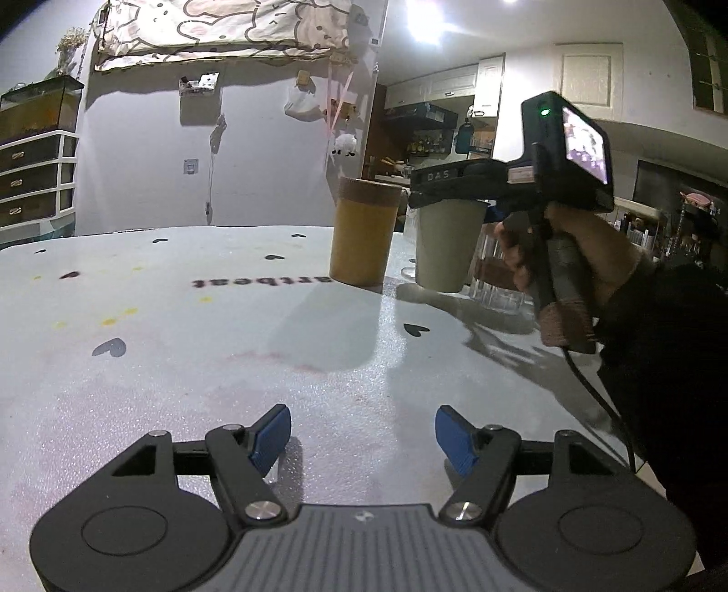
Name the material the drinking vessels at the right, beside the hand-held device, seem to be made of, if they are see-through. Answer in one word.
Glass
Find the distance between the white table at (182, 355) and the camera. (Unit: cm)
20.9
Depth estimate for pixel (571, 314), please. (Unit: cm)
19.9
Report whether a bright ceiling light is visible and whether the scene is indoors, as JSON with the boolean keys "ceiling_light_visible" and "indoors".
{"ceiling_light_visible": true, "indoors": true}
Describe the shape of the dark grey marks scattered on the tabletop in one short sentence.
They are shaped like hearts.
